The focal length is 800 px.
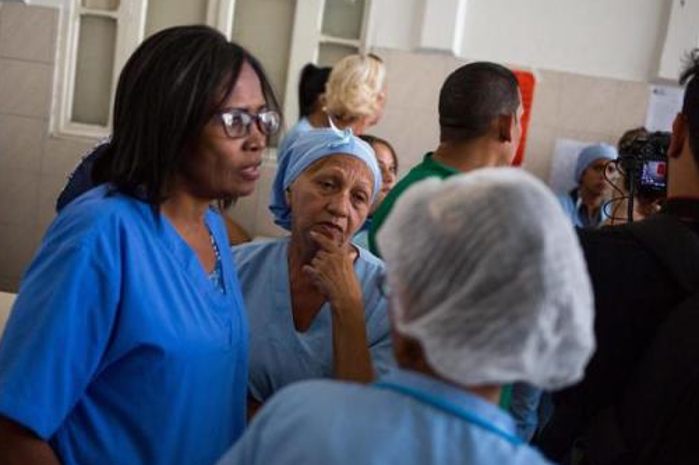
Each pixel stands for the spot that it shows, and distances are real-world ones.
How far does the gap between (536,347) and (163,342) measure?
0.61 metres

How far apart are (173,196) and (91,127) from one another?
3.63m

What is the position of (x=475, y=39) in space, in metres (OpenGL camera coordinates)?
(0.71, 1.08, -4.51)

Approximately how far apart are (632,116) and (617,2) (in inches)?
25.0

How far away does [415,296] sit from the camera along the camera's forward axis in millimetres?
834

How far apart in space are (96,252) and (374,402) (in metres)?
0.53

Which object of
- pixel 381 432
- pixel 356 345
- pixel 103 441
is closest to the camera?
pixel 381 432

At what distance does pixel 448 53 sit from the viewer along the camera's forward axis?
4.45m

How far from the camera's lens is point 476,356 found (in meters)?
0.79

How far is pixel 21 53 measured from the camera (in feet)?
15.0

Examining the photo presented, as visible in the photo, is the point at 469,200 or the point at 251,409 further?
the point at 251,409

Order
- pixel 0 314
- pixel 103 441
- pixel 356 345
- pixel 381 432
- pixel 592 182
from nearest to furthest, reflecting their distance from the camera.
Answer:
1. pixel 381 432
2. pixel 103 441
3. pixel 356 345
4. pixel 0 314
5. pixel 592 182

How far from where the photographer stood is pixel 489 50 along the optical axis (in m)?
4.52

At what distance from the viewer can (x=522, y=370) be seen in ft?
2.62

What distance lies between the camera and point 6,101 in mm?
4591

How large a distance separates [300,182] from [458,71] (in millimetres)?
603

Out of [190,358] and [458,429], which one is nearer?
[458,429]

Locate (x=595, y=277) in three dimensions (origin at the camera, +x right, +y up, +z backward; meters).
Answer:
(0.36, -0.07, -1.18)

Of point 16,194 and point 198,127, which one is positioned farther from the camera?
point 16,194

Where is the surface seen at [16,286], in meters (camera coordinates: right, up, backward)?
(-2.08, -0.34, -4.90)

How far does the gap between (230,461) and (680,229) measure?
74 centimetres

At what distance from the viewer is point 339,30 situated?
15.1 ft

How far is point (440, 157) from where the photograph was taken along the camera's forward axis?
83.2 inches
